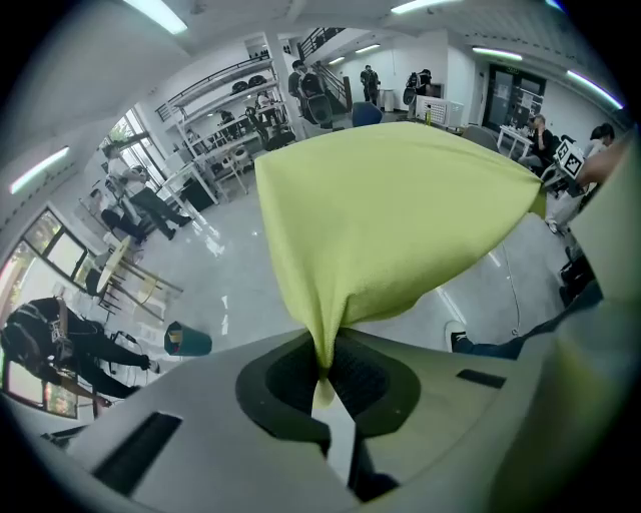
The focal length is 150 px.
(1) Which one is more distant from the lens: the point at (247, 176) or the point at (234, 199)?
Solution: point at (247, 176)
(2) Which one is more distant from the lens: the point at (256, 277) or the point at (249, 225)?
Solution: point at (249, 225)
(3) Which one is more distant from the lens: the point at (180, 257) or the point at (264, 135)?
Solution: point at (264, 135)
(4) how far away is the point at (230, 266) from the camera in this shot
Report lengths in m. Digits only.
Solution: 1.62
